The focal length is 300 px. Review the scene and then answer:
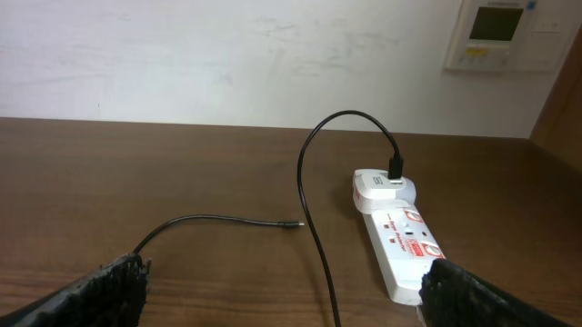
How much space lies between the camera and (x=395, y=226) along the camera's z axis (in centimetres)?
33.0

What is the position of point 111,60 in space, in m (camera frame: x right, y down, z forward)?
(-0.334, -0.193, 0.553)

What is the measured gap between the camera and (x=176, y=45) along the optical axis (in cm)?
54.3

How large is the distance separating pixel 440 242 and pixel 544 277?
4.04 inches

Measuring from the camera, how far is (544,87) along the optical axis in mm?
599

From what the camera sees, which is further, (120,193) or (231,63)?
(231,63)

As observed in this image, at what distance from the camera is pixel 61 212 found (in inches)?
14.29

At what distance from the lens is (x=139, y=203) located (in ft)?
1.264

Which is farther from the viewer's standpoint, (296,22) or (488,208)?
(296,22)

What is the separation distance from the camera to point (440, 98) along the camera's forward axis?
0.607m

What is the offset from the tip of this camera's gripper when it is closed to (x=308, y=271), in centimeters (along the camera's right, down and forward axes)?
(2.1, 7.8, 21.0)

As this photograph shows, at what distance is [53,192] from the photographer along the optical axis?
39.7 cm

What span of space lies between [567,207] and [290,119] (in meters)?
0.475

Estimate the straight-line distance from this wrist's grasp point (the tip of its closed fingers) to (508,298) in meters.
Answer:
0.058

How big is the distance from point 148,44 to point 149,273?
430 mm

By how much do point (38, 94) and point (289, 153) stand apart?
0.515 meters

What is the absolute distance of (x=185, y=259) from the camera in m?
0.310

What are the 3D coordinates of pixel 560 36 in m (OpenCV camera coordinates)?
(0.505, -0.234, 0.544)

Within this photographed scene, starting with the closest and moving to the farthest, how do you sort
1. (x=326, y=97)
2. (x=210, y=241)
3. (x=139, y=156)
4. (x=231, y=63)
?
(x=210, y=241)
(x=139, y=156)
(x=231, y=63)
(x=326, y=97)

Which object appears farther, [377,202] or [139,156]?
[139,156]

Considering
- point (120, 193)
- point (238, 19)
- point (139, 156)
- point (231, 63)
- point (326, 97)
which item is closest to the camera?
point (120, 193)

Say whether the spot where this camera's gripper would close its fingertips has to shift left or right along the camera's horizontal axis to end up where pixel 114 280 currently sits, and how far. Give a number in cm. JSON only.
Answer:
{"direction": "left", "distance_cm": 4.6}

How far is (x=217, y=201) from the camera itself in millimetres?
400

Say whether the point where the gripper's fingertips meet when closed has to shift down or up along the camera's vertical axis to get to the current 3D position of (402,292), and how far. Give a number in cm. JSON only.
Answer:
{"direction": "down", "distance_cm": 8.5}

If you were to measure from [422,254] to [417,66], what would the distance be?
41.2cm

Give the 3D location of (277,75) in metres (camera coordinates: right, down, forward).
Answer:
(-0.021, -0.169, 0.576)

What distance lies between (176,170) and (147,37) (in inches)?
10.42
